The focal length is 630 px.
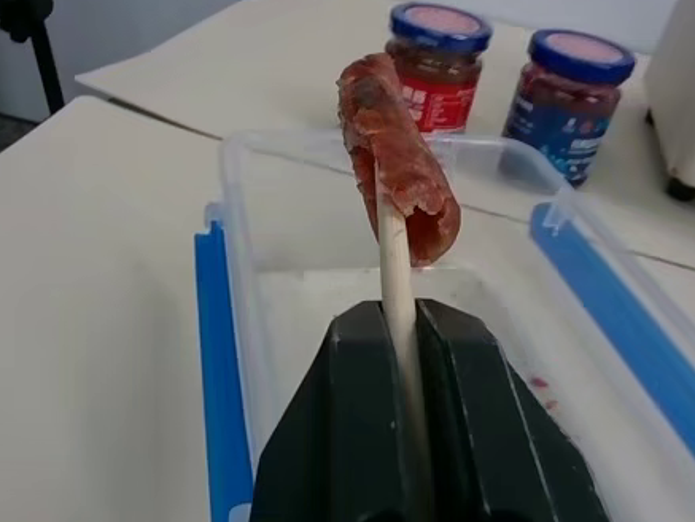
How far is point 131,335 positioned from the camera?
0.23 meters

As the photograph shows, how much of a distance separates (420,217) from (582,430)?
146mm

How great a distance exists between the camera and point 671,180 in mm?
375

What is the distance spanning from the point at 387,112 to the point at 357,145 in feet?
0.04

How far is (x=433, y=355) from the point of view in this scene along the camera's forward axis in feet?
0.25

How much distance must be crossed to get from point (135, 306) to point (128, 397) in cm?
4.7

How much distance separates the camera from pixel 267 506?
2.42 inches

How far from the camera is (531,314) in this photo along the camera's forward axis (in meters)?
0.27

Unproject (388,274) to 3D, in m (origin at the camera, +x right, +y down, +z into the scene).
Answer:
(0.006, 0.002, 0.101)

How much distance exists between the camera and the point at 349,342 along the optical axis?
3.00 inches

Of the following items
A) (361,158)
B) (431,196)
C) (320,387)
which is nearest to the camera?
(320,387)

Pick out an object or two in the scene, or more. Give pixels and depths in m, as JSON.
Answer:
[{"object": "wooden skewer", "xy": [396, 269], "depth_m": 0.102}]

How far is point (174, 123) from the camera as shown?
0.38 m

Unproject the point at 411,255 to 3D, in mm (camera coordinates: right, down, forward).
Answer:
(12, -1, 117)

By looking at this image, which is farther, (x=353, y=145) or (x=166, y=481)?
(x=166, y=481)

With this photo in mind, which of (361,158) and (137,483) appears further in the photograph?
(137,483)

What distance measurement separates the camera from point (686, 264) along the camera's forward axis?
1.048 feet

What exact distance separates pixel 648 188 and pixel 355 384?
14.40 inches
